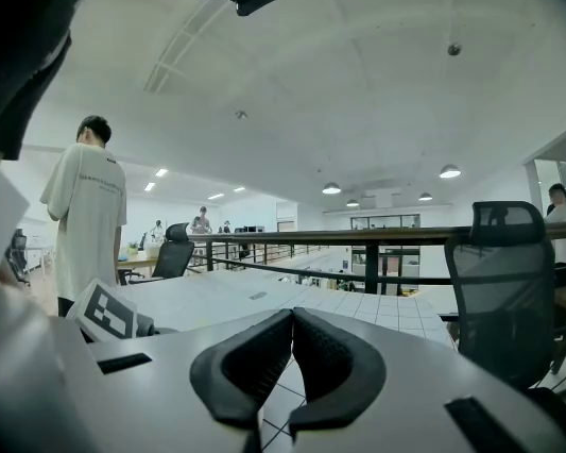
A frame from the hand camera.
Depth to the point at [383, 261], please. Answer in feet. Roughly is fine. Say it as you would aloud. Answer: Twenty-one feet
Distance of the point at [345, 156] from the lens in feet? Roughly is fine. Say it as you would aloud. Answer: Fourteen feet
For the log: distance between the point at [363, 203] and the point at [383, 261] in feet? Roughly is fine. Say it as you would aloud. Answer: Ten feet
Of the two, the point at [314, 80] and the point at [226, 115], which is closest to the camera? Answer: The point at [314, 80]
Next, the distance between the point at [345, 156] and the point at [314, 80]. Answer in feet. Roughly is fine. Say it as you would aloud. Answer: Eight feet
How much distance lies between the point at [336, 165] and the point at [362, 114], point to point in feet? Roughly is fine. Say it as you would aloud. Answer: Seven feet
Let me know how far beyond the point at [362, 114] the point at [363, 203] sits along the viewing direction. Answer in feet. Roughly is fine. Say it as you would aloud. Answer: Eleven feet
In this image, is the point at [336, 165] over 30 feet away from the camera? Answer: No
